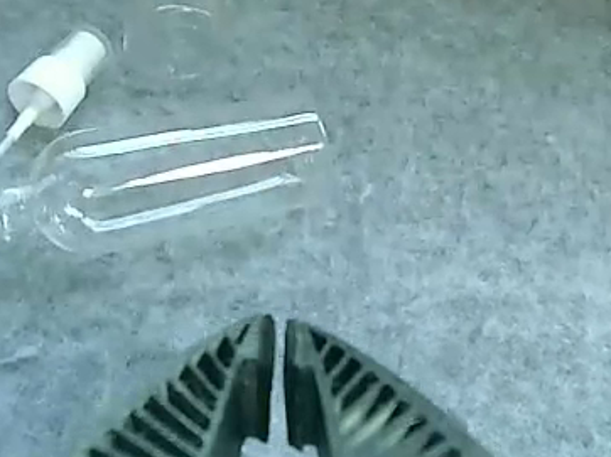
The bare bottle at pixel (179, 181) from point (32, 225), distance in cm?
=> A string stretched from the bare bottle at pixel (179, 181) to point (32, 225) would measure 5.2 centimeters.
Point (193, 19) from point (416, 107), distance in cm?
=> A string stretched from point (193, 19) to point (416, 107) would measure 10.5 centimeters.
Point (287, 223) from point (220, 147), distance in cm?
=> A string stretched from point (287, 223) to point (220, 147) would measure 4.3 centimeters.
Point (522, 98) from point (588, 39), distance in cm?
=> A string stretched from point (522, 98) to point (588, 39) would measure 5.9 centimeters.
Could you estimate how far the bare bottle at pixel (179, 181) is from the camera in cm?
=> The depth at the bare bottle at pixel (179, 181) is 28.1 centimeters.
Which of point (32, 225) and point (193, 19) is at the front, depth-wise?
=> When point (32, 225) and point (193, 19) are compared by distance to the camera, the closer is point (32, 225).
